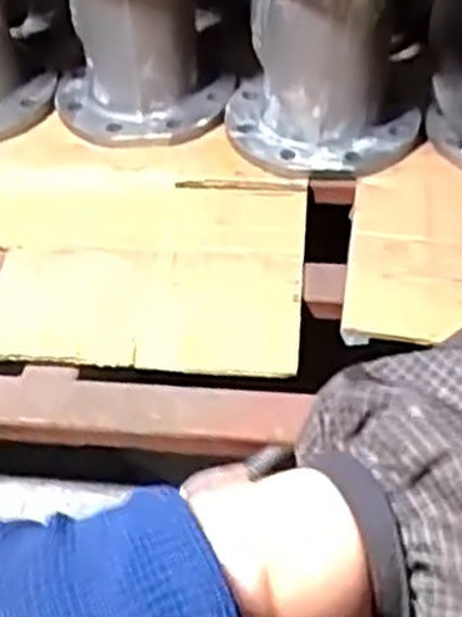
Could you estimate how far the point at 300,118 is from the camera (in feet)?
3.341

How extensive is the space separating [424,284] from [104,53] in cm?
48.2

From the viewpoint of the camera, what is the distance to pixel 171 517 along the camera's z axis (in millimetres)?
224

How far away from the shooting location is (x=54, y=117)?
1.090 m

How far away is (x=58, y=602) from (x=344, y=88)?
1005mm

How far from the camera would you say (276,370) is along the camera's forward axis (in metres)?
0.796

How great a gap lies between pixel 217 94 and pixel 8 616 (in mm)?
963

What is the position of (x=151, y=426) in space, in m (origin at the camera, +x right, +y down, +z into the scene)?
(-0.068, 0.101, 0.765)

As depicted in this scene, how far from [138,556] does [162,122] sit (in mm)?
894

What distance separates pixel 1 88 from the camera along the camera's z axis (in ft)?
3.536

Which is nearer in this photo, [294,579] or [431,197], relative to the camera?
[294,579]

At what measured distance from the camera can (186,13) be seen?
1.057 m

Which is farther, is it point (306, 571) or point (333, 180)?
point (333, 180)

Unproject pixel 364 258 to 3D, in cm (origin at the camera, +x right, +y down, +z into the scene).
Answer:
(12.8, -4.8, 88.0)

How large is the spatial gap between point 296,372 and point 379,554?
1.824 feet

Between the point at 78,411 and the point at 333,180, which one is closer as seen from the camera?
the point at 78,411

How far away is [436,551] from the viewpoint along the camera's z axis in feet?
0.755

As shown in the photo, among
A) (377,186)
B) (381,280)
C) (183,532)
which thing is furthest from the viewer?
(377,186)

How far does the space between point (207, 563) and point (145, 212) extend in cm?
78.8

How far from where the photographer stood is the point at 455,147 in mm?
1018

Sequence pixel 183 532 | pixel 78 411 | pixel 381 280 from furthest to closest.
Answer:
pixel 381 280 → pixel 78 411 → pixel 183 532

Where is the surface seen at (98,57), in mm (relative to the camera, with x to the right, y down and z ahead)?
(-159, -300, 1074)

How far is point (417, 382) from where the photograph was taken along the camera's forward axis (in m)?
0.275
